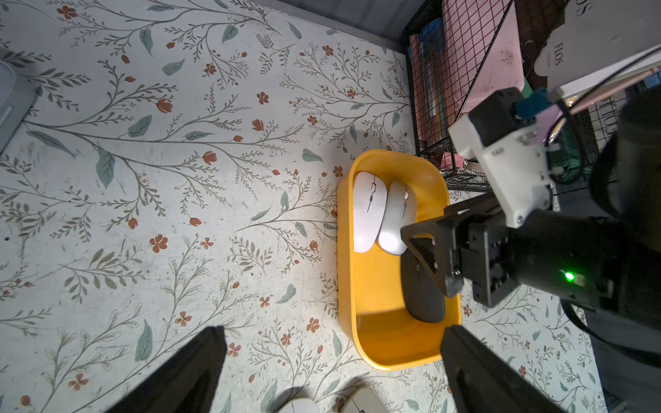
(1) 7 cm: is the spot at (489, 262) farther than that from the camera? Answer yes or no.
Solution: yes
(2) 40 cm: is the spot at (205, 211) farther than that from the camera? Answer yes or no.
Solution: no
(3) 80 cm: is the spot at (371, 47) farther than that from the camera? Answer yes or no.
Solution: no
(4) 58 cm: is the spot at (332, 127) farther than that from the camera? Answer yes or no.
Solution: no
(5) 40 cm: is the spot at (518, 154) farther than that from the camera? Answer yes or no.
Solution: no
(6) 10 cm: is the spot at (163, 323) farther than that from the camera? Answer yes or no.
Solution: yes
